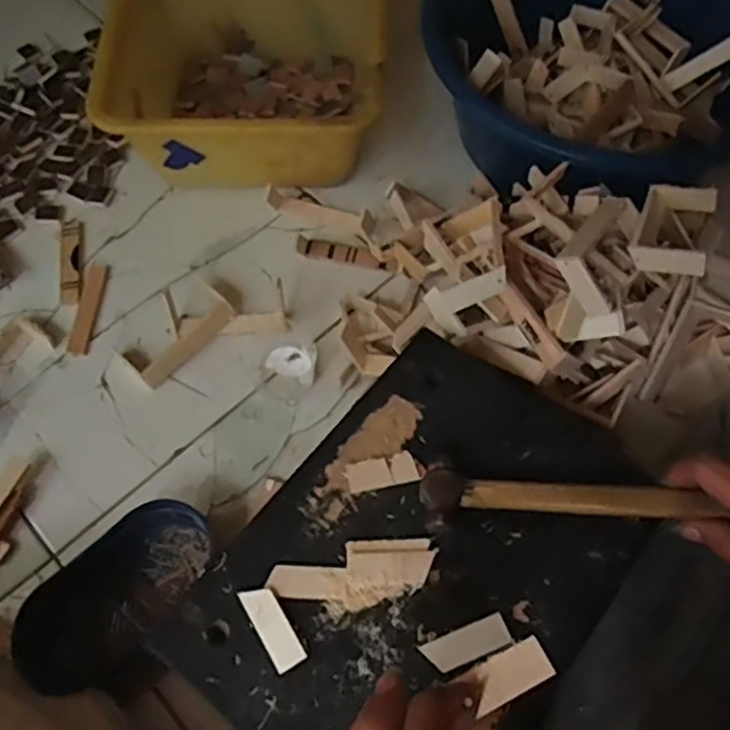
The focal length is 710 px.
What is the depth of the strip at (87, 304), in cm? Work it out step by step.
Edges: (99, 264), (76, 355)
True size ≈ 9.2 cm
Size in pixels = √((99 - 76)² + (355 - 264)²) = 94 px
Distance = focal length × true size / size in pixels = 710 × 9.2 / 94 = 69.5 cm
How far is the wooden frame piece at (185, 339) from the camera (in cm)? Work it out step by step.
Edges: (135, 374), (225, 294)
True size ≈ 11.1 cm
Size in pixels = √((225 - 135)² + (374 - 294)²) = 120 px
Distance = focal length × true size / size in pixels = 710 × 11.1 / 120 = 65.7 cm
